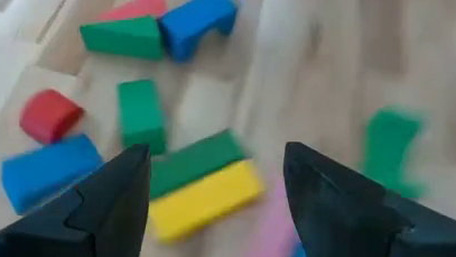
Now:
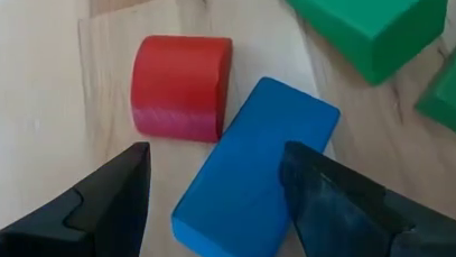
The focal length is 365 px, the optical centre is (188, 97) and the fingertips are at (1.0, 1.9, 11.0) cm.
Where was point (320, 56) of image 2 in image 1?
[115, 137]
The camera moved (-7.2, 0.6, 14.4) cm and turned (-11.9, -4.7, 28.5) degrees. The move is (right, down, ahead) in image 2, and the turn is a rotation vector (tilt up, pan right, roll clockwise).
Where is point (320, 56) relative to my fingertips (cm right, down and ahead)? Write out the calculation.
Match in image 1: (115, 137)
Lens distortion: small
Corrected for the turn = (115, 137) rotated by (11.9, 4.7, -28.5) degrees = (154, 86)
Parallax in x = 154 − 320 = -166 px
Pixels from centre = 154 − 188 = -34 px
Depth = (focal length × move right − pixels from centre × move ahead) / parallax = (365 × (-7.2) − (-34) × 14.4) / (-166) = (-2628 − (-489.6)) / (-166) = -2138.4 / (-166) = 12.9 cm
Right of the camera = (x − centre x) × depth / focal length = (320 − 188) × 12.9 / 365 = 4.7 cm
Down from the camera = (y − centre y) × depth / focal length = (56 − 97) × 12.9 / 365 = -1.4 cm
Offset = (right, down, depth) − fingertips = (4.7, -1.4, 12.9) − (1.0, 1.9, 11.0) = (3.7, -3.3, 1.9) cm
If I closed now, would that point be between the fingertips? no
